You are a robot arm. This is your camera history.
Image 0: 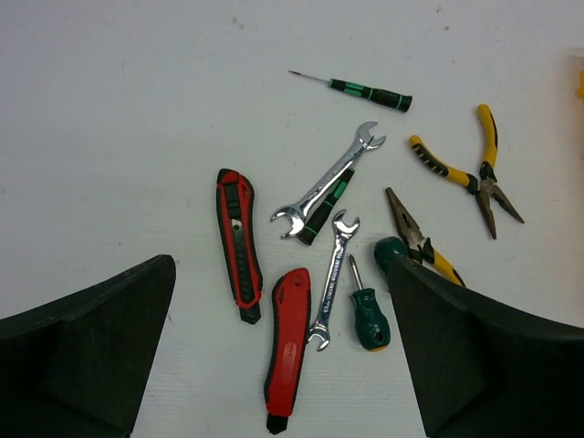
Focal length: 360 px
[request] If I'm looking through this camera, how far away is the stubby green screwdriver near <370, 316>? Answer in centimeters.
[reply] 34.5 cm
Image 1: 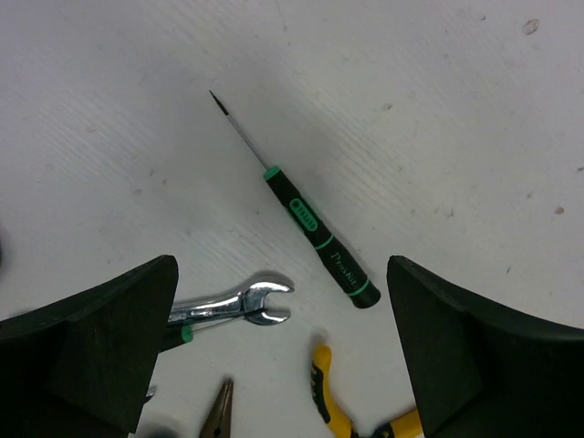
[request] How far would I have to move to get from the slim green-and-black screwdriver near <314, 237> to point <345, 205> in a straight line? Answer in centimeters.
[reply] 2.6 cm
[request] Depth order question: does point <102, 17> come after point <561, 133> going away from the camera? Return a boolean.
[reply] false
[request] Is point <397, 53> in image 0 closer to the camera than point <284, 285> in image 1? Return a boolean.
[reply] false
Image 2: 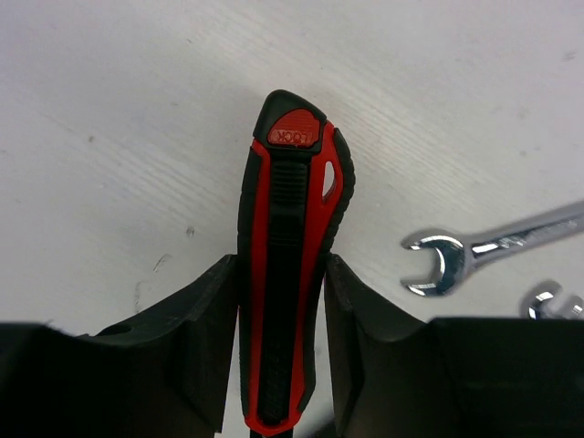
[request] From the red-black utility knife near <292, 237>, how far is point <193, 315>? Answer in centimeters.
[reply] 5.3 cm
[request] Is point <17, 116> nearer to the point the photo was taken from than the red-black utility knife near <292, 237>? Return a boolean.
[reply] false
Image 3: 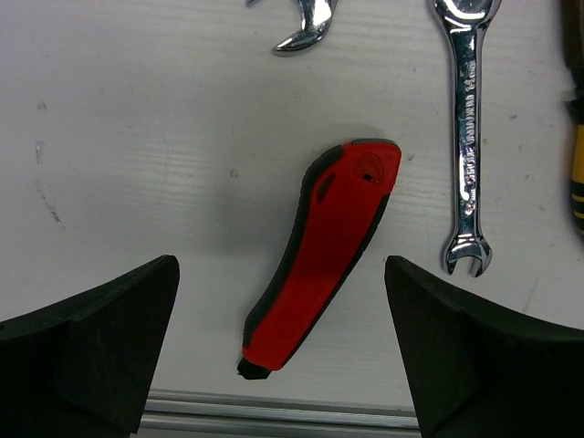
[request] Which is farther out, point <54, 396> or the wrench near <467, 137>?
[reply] the wrench near <467, 137>
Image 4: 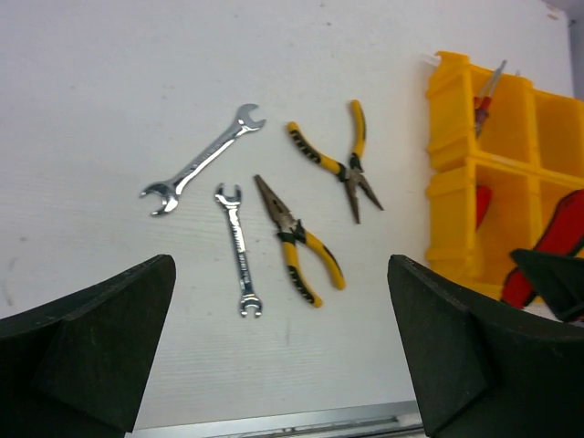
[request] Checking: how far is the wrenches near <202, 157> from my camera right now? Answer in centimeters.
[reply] 38.5 cm
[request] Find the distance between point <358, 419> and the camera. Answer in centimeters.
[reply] 41.7 cm
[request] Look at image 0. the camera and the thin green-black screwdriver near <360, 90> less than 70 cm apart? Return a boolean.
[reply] true
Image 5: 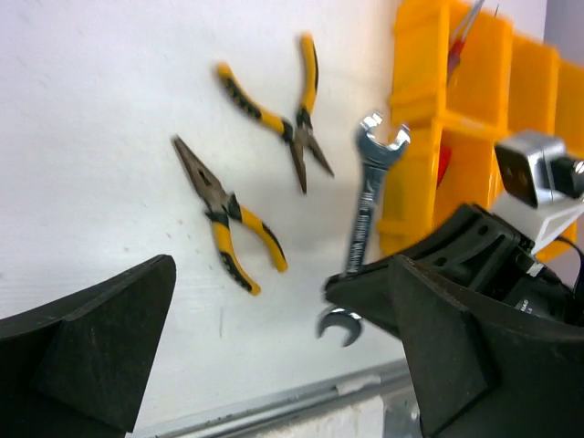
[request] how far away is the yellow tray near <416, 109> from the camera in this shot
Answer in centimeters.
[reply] 40.1 cm
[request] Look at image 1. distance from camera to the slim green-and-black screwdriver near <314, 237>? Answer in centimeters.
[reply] 19.7 cm
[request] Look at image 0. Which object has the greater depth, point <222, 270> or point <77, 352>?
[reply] point <222, 270>
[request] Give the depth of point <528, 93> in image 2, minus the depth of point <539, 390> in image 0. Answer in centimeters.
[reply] 9.9 cm
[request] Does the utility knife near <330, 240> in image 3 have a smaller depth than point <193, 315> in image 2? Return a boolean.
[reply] false
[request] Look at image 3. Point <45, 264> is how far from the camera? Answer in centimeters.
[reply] 19.2 cm
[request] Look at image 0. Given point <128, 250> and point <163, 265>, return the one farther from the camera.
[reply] point <128, 250>
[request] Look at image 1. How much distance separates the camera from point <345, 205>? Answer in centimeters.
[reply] 20.4 cm
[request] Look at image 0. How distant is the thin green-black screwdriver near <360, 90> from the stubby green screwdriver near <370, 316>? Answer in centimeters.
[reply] 25.3 cm
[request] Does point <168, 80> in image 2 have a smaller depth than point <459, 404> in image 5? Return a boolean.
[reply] false
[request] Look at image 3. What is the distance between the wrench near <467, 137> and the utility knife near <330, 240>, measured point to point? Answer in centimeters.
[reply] 8.0 cm
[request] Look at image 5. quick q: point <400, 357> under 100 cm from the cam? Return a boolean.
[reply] true
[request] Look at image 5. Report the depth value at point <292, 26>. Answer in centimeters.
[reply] 36.2 cm
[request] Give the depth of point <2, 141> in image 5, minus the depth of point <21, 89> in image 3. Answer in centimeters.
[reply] 8.8 cm
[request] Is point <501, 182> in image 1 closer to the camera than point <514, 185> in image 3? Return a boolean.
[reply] false
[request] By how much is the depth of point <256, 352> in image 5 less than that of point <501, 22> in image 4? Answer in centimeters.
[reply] 26.1 cm
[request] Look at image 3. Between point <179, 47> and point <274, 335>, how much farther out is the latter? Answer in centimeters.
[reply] 3.7 cm
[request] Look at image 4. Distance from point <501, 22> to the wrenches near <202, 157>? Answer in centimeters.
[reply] 60.3 cm
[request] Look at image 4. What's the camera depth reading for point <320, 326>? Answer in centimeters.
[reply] 41.3 cm
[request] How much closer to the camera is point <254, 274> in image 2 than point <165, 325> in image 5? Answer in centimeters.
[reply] 18.4 cm
